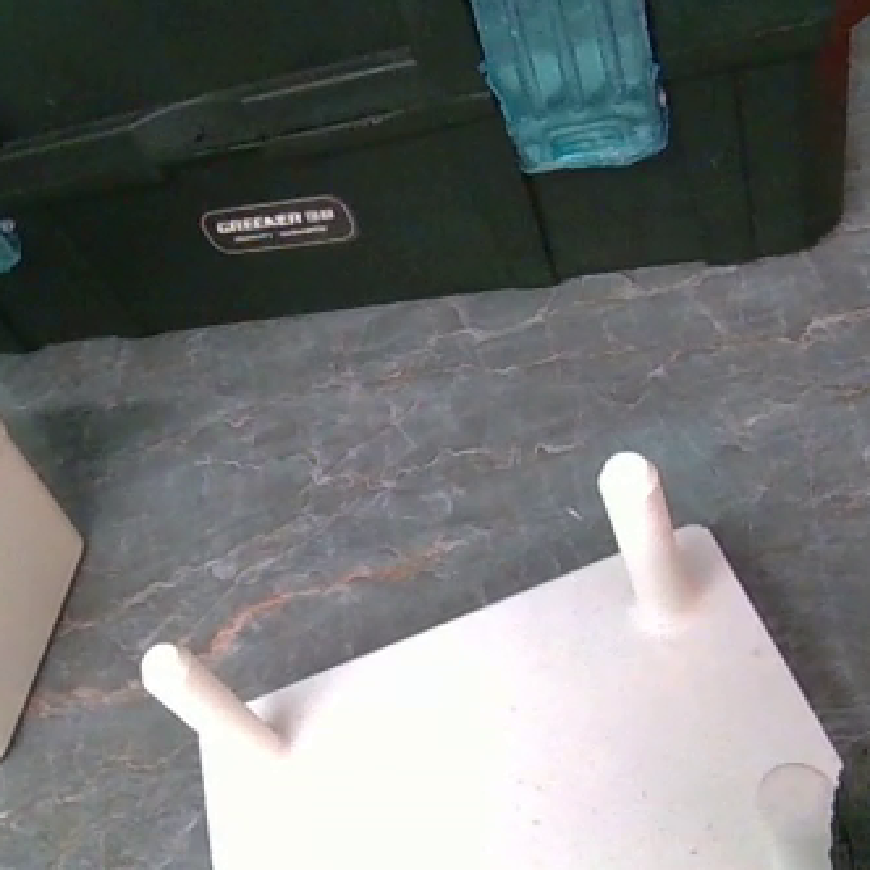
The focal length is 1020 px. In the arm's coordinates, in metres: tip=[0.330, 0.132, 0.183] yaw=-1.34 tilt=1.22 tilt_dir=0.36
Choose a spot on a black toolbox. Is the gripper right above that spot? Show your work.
Black toolbox: at (153, 35)
Going straight down, the gripper lands: below the picture
Error right in the picture ≈ -0.075 m
Error up in the picture ≈ 0.252 m
Picture right, in the arm's axes = (cos(yaw), sin(yaw)) = (cos(-1.34), sin(-1.34)) = (0.229, -0.973)
Picture up, in the arm's axes = (-sin(yaw), cos(yaw)) = (0.973, 0.229)
Move = error right · picture right + error up · picture up = -0.075 · (0.229, -0.973) + 0.252 · (0.973, 0.229) = (0.228, 0.131) m
Target = tip + move = (0.330, 0.132) + (0.228, 0.131) = (0.558, 0.263) m
Length of the move = √(0.228² + 0.131²) = 0.263 m
Lined up (within 0.02 m)? 0.263 ≥ 0.02, so no
